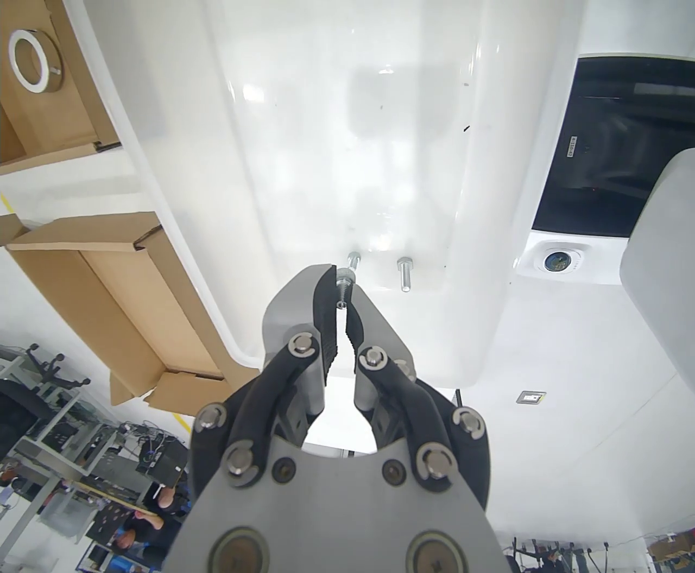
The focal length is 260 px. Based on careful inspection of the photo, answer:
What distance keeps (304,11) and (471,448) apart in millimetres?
237

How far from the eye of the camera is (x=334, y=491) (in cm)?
5.5

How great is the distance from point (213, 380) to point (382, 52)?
0.491m

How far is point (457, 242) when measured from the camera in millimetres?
223

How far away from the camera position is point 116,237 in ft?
0.723

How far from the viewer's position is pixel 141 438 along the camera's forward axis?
3.175 metres

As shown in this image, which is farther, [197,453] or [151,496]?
[151,496]

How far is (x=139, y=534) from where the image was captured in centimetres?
328.1

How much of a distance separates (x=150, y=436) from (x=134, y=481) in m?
0.599

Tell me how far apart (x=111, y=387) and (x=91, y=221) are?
358 mm

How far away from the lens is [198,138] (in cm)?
21.0

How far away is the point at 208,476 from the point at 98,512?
4813 mm

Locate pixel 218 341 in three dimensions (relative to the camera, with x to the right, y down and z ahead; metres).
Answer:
(-0.144, 0.062, 0.309)

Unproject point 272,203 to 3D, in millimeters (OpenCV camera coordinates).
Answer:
(-60, -78, 234)

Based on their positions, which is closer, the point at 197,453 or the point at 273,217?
the point at 197,453

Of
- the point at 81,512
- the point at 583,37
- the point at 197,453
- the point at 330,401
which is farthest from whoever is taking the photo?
the point at 81,512

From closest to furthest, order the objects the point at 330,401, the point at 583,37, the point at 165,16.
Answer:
the point at 583,37, the point at 165,16, the point at 330,401

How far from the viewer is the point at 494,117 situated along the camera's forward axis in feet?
0.539

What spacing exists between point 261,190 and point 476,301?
0.758 ft

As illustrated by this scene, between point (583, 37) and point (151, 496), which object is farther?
point (151, 496)

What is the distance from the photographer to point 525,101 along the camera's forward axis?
0.509 feet

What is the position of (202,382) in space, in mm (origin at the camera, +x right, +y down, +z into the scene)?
(-238, 162, 449)

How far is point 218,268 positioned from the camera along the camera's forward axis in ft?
0.972
